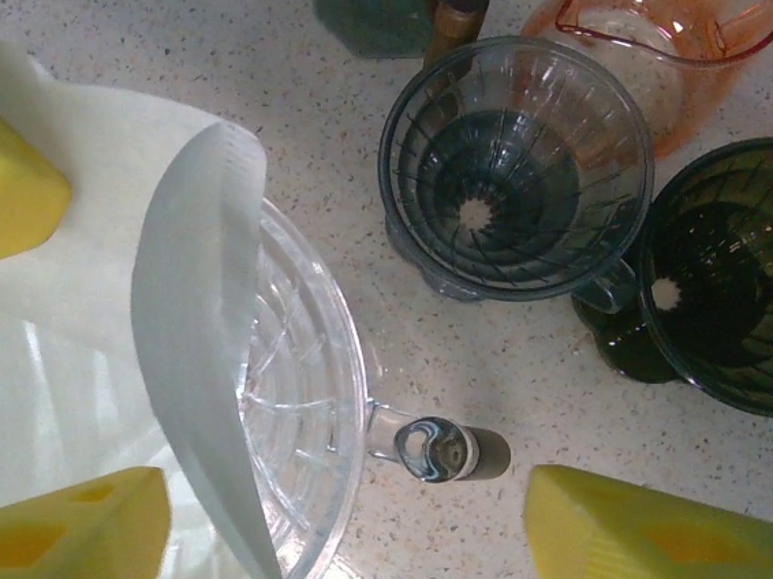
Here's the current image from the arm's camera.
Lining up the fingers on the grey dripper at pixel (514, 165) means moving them 83 millimetres right and 14 millimetres up.
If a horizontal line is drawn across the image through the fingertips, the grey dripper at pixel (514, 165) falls above it.
